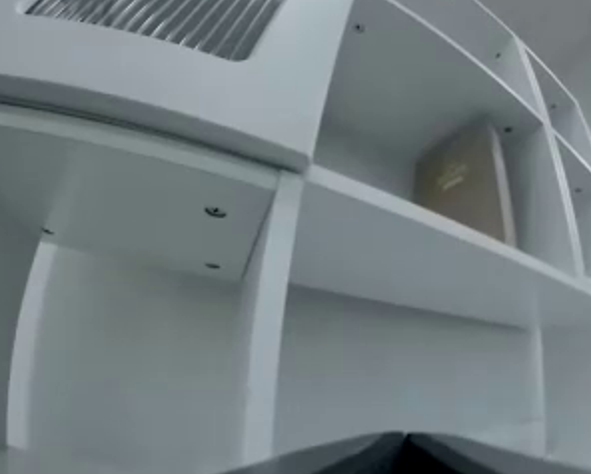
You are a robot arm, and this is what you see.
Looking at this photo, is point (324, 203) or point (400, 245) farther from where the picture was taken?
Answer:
Point (400, 245)
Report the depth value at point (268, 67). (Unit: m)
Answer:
0.212 m
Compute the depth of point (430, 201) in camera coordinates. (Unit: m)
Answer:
0.514 m
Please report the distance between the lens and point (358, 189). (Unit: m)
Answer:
0.221 m
